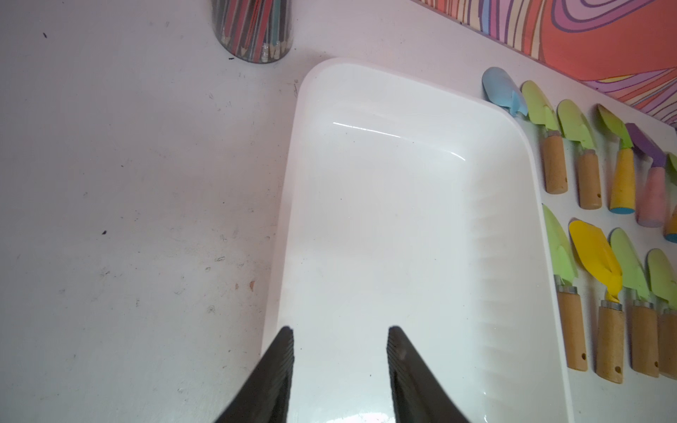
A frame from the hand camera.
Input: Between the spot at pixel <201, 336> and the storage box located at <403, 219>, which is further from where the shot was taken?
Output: The storage box located at <403, 219>
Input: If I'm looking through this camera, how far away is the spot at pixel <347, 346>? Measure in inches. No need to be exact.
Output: Approx. 8 inches
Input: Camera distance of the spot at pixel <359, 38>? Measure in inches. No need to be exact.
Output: Approx. 12 inches
